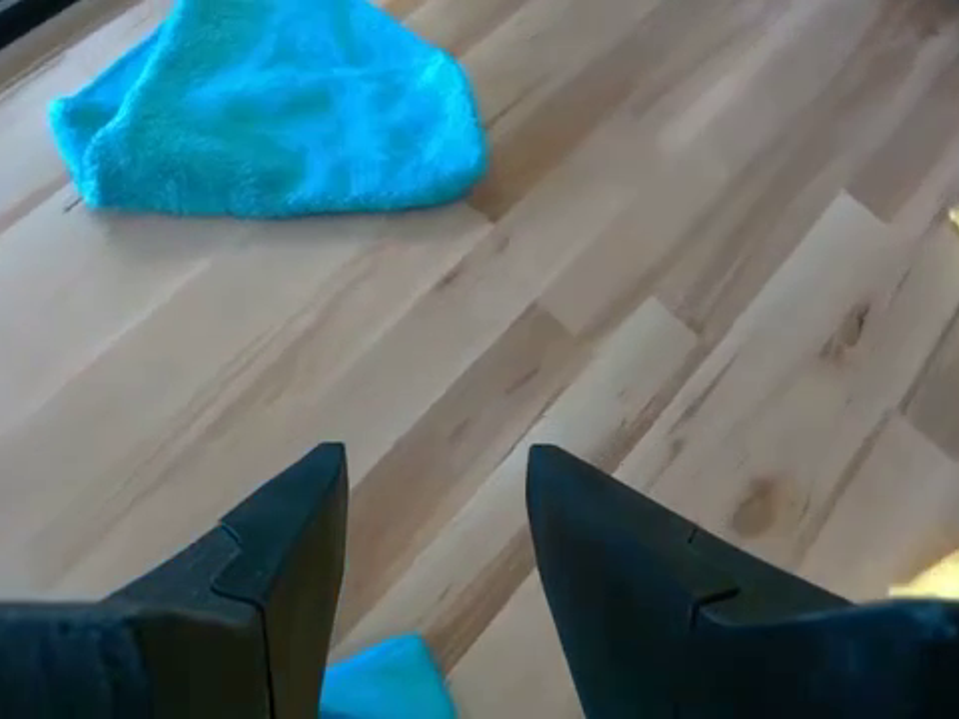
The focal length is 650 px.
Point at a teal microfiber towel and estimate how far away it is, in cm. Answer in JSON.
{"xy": [282, 110], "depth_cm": 35.3}
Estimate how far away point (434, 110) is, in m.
0.363
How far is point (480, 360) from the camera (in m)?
0.333
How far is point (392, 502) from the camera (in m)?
0.307
